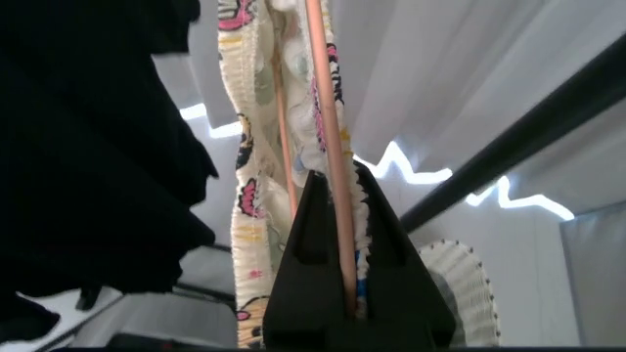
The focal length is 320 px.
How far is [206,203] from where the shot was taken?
3.752 feet

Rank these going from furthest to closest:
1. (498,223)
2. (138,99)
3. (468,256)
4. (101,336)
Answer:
(498,223), (101,336), (468,256), (138,99)

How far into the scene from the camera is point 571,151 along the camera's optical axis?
2.884 feet

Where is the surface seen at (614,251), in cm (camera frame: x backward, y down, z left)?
(-101.6, 24.1, -99.9)

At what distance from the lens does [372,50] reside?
740 mm

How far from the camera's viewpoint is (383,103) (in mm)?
892

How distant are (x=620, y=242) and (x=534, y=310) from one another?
1.140 feet

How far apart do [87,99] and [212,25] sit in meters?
0.501

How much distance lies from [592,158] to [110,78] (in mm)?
1164

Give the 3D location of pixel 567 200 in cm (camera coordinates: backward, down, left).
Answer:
(-110.6, 8.1, -91.9)

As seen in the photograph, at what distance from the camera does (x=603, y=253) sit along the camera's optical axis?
3.453ft

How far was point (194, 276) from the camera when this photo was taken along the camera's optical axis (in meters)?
1.057

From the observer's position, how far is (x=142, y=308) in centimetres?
100.4

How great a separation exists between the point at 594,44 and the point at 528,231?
81.3cm

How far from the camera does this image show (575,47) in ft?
1.996

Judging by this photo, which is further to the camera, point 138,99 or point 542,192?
point 542,192

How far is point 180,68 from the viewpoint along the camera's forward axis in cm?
100.0

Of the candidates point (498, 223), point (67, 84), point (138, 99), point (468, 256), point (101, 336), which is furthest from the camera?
point (498, 223)

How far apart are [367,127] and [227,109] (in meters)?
0.487

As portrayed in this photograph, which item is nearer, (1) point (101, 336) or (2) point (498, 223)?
(1) point (101, 336)

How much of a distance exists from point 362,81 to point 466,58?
9.98 inches

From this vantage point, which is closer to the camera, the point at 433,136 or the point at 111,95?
the point at 111,95

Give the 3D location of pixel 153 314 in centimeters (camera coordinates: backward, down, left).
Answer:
(-100.1, 43.5, 50.1)
